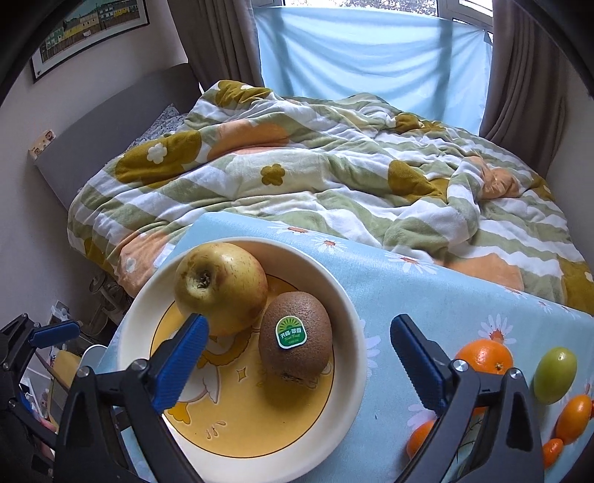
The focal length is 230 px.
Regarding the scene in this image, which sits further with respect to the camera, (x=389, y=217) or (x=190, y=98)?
(x=190, y=98)

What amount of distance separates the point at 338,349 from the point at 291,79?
1475mm

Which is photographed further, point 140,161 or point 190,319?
point 140,161

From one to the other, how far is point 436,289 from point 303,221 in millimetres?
293

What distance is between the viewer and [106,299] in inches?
33.74

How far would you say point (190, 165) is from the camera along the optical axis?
64.7 centimetres

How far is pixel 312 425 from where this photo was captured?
124 mm

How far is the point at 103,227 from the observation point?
542mm

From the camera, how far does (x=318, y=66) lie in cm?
97.6

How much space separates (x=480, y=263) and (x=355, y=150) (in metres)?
0.449

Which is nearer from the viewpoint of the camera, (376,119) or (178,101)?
(376,119)

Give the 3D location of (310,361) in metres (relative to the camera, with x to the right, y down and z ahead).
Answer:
(0.008, 0.065, 0.127)

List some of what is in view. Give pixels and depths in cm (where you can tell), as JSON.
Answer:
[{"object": "green fruit", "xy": [555, 375]}, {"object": "blue daisy cloth", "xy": [427, 294], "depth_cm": 18.0}, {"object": "white duck-print plate", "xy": [356, 334], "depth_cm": 13.5}, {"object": "brown kiwi", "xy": [295, 336], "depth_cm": 13.1}, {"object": "rumpled flowered quilt", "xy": [334, 178], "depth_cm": 55.7}, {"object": "yellow-green apple", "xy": [221, 286], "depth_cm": 13.6}]

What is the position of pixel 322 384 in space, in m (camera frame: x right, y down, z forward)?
(0.018, 0.092, 0.142)

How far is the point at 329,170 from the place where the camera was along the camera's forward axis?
554mm

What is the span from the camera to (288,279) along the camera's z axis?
0.182 metres

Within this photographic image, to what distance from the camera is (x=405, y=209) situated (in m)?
0.470

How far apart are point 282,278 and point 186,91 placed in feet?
4.834
